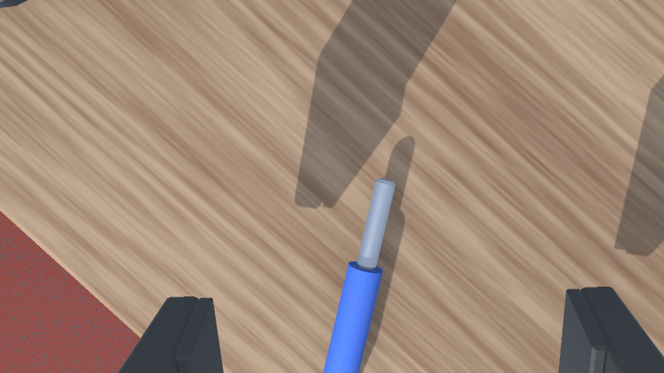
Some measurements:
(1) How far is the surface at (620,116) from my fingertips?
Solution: approximately 6 centimeters
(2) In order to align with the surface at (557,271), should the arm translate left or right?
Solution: right
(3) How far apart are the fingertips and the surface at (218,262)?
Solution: approximately 4 centimeters
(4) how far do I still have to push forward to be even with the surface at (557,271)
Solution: approximately 2 centimeters
